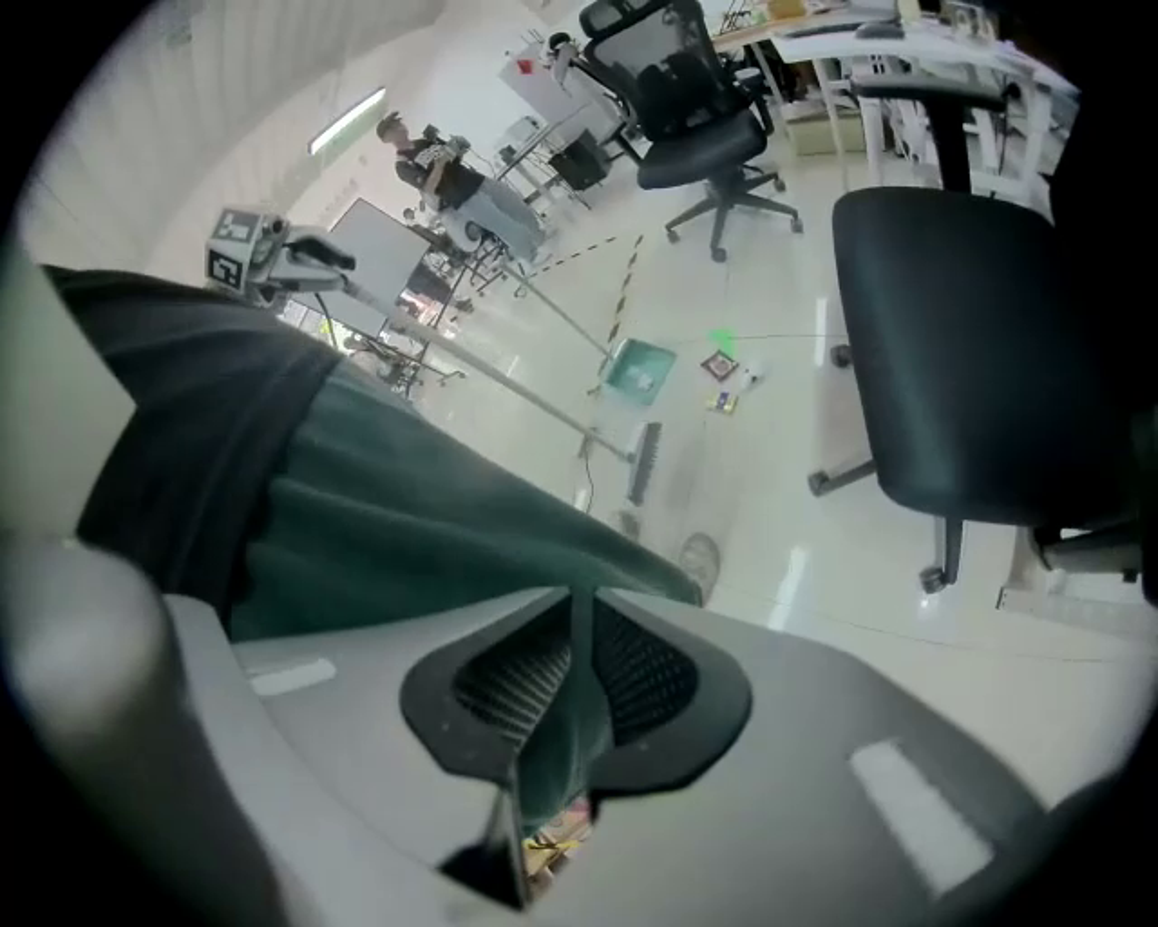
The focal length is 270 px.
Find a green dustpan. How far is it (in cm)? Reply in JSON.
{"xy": [639, 372], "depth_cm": 108.3}
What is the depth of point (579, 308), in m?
1.52
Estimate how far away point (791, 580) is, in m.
0.57
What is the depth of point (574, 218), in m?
2.09
